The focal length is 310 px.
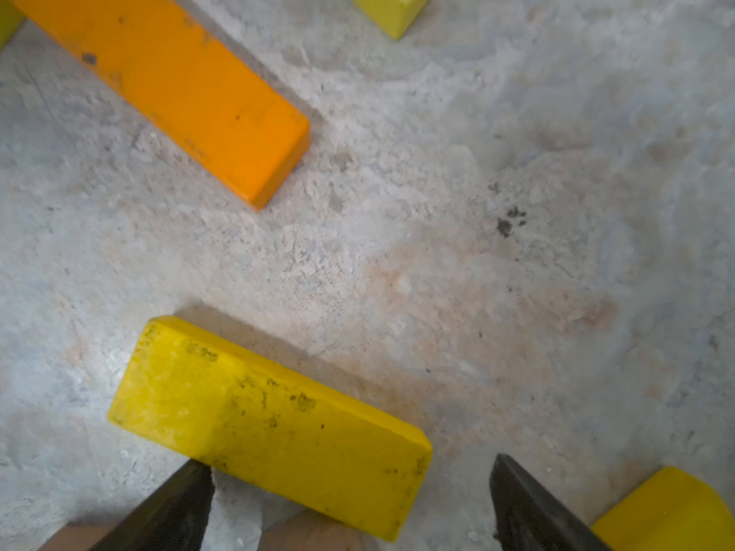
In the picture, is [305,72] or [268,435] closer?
[268,435]

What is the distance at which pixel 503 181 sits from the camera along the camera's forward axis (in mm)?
117

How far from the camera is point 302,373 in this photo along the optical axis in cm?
10.3

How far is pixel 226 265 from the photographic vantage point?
0.100 meters

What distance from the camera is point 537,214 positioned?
11.8cm

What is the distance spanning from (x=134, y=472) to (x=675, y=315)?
200 millimetres

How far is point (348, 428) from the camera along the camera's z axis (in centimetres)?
8.7

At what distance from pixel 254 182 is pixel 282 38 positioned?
0.051 metres

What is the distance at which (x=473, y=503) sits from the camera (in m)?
0.109

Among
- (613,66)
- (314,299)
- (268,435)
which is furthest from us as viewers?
(613,66)

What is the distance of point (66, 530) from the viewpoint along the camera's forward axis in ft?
0.282

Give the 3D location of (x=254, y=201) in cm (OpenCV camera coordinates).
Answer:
(-3.4, -2.0, 9.1)

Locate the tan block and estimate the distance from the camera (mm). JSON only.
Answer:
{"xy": [290, 536], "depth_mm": 89}

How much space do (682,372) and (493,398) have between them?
0.247 ft

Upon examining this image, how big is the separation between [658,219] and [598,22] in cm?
7.1

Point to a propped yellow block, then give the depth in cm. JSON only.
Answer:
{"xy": [272, 424], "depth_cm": 8.4}

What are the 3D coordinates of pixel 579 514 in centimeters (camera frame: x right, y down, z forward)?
(7.6, 8.1, 11.4)

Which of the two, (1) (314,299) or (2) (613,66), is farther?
(2) (613,66)

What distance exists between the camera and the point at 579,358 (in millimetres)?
118
